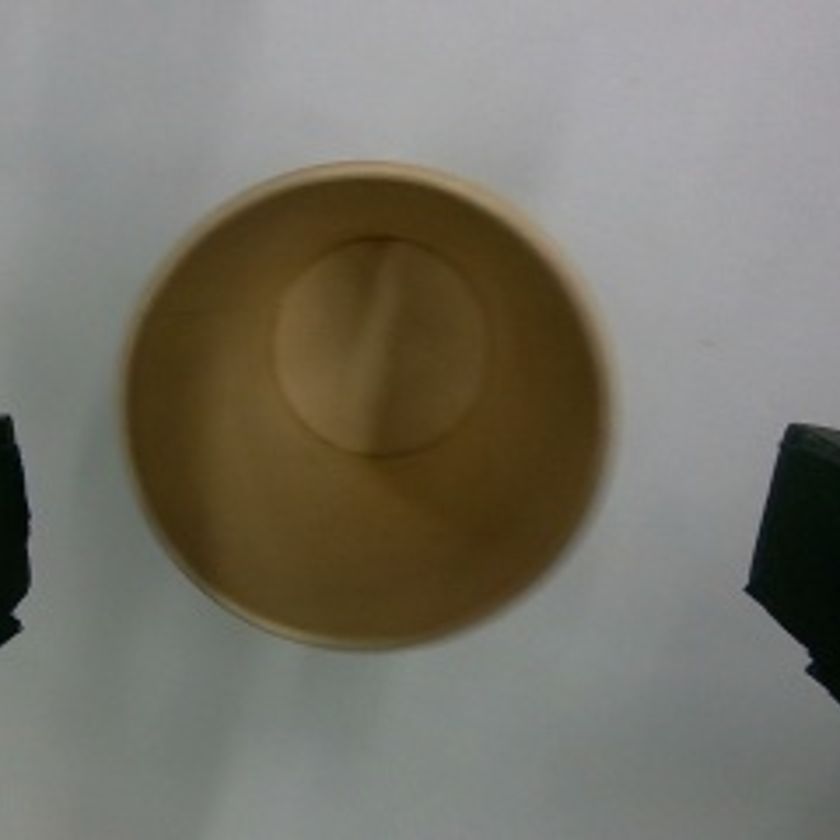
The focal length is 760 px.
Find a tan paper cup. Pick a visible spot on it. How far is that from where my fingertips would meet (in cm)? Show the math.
Where the fingertips would meet: at (383, 470), depth ≈ 11.4 cm
Tan paper cup: at (365, 400), depth ≈ 19.1 cm
Forward = object depth − fingertip depth = 19.1 − 11.4 = 7.7 cm
Right of the fingertips ≈ 0.2 cm
Down from the fingertips ≈ -1.2 cm
Distance = √(forward² + right² + down²) = √(7.7² + 0.2² + (-1.2)²) = 7.8 cm
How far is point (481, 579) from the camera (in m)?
0.125
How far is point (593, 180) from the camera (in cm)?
17.6
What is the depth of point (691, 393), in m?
0.185
